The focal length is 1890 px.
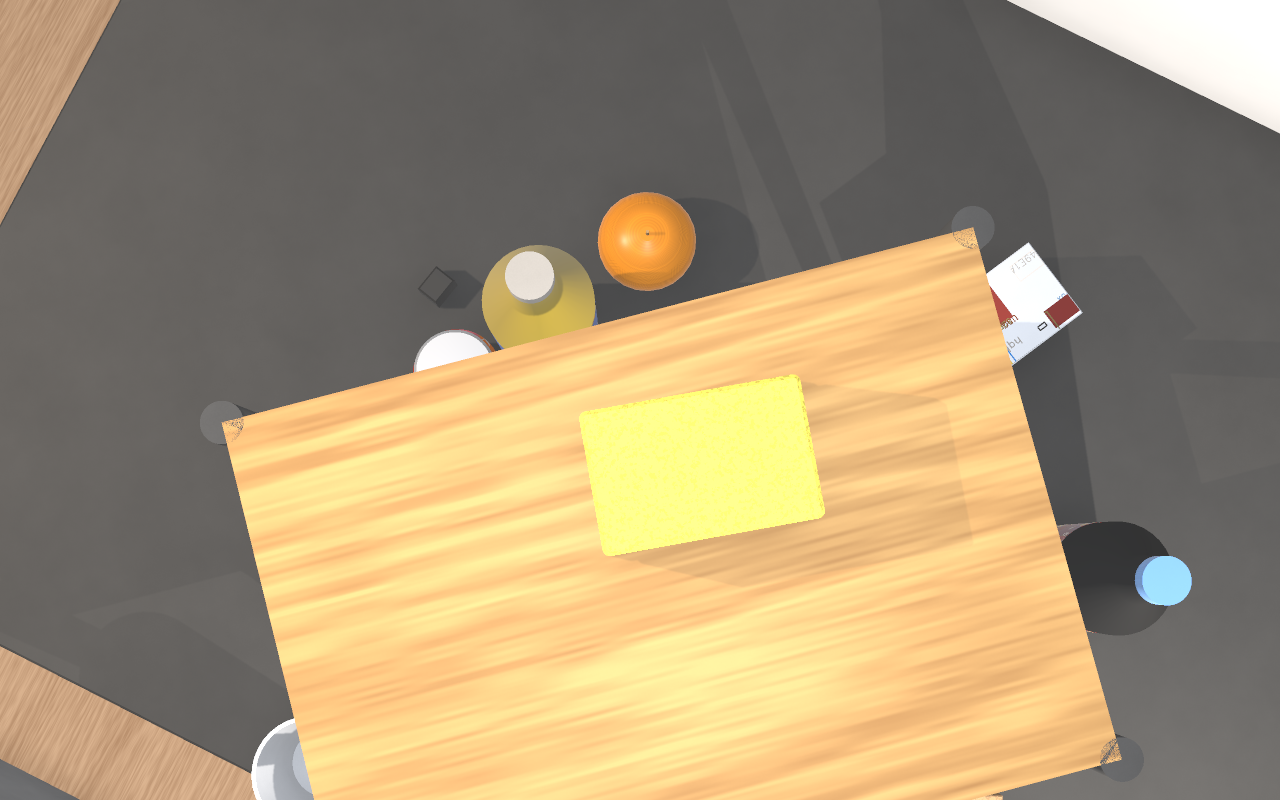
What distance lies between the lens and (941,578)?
0.93m

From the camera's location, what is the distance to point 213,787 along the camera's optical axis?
214.8 cm

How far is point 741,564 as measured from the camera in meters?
0.93

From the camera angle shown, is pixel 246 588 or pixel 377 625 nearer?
pixel 377 625

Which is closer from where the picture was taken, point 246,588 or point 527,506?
point 527,506

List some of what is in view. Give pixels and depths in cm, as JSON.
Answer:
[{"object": "sponge", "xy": [701, 465], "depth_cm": 89.8}]

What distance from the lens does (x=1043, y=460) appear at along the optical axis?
1.45 m

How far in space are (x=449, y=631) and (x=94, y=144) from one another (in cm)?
71.0

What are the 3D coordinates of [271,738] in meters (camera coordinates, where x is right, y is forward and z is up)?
(-0.264, 1.353, -0.242)

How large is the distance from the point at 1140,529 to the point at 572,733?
19.86 inches

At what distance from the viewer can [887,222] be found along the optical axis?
1467 mm

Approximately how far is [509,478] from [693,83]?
626mm

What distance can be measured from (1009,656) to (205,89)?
2.755 ft

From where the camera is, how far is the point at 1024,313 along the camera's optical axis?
138.4 centimetres

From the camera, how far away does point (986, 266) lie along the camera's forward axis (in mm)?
1465

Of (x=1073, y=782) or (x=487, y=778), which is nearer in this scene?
(x=487, y=778)

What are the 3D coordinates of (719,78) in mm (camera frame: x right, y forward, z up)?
(62, 1476, 251)

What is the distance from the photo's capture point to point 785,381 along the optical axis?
2.959 feet
